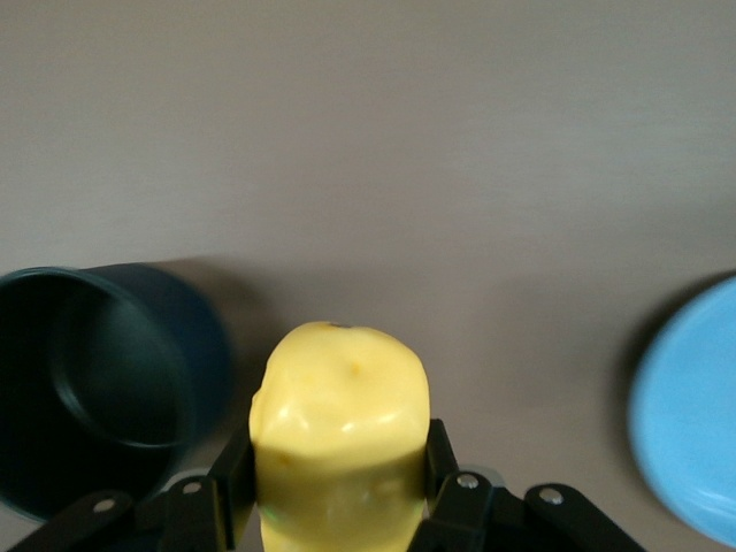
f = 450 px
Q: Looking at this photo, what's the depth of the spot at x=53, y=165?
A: The depth is 34.5 cm.
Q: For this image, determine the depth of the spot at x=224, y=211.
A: The camera is 33.5 cm from the spot at x=224, y=211.
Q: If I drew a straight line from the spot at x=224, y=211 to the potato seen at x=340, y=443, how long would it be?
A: That's roughly 24.8 cm.
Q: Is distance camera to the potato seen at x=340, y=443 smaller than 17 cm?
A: Yes
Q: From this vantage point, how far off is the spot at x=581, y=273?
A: Close to 31.0 cm.
